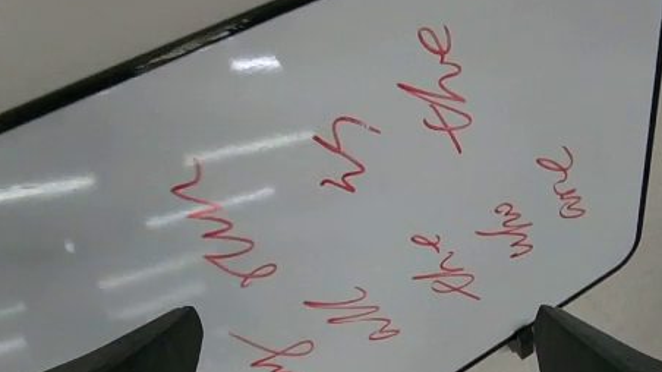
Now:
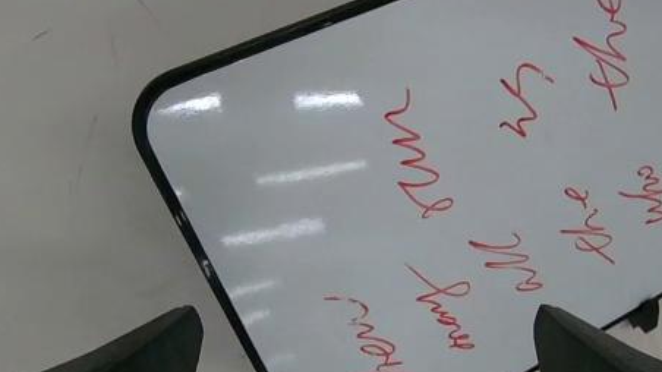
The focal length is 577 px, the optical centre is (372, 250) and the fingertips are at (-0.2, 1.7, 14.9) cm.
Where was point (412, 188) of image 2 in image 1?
[222, 259]
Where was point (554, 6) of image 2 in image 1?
[368, 54]
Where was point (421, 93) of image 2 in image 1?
[214, 162]
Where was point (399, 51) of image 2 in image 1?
[176, 121]
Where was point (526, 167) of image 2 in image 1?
[360, 222]
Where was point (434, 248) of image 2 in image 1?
[262, 314]
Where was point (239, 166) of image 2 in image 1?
out of view
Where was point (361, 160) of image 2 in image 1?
[150, 239]
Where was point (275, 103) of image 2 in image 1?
[24, 193]
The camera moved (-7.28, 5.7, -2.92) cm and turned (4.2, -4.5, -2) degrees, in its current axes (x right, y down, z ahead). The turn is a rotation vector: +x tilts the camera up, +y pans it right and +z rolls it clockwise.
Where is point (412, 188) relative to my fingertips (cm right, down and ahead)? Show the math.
Match in image 1: (222, 259)
Lens distortion: small
Corrected for the turn = (222, 259) rotated by (-4.2, 4.5, 2) degrees = (268, 297)
Parallax in x = 268 − 412 = -144 px
Pixels from centre = 268 − 372 = -104 px
Depth = (focal length × move right − pixels from centre × move ahead) ÷ parallax = (577 × (-7.28) − (-104) × (-2.92)) ÷ (-144) = (-4200.56 − 303.68) ÷ (-144) = -4504.24 ÷ (-144) = 31.3 cm
Right of the camera = (x − centre x) × depth ÷ focal length = (412 − 372) × 31.3 ÷ 577 = 2.2 cm
Down from the camera = (y − centre y) × depth ÷ focal length = (188 − 250) × 31.3 ÷ 577 = -3.4 cm
Offset = (right, down, depth) − fingertips = (2.2, -3.4, 31.3) − (-0.2, 1.7, 14.9) = (2.4, -5.1, 16.4) cm
Between the fingers? no
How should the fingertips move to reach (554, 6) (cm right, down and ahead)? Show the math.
Match in image 1: (368, 54)
Lens distortion: small
Corrected for the turn = (368, 54) rotated by (-4.2, 4.5, 2) degrees = (419, 100)
Parallax in x = 419 − 554 = -135 px
Pixels from centre = 419 − 372 = 47 px
Depth = (focal length × move right − pixels from centre × move ahead) ÷ parallax = (577 × (-7.28) − 47 × (-2.92)) ÷ (-135) = (-4200.56 − (-137.24)) ÷ (-135) = -4063.32 ÷ (-135) = 30.1 cm
Right of the camera ≈ 9.6 cm
Down from the camera ≈ -12.9 cm
Offset = (right, down, depth) − fingertips = (9.6, -12.9, 30.1) − (-0.2, 1.7, 14.9) = (9.8, -14.6, 15.2) cm
Between the fingers? no
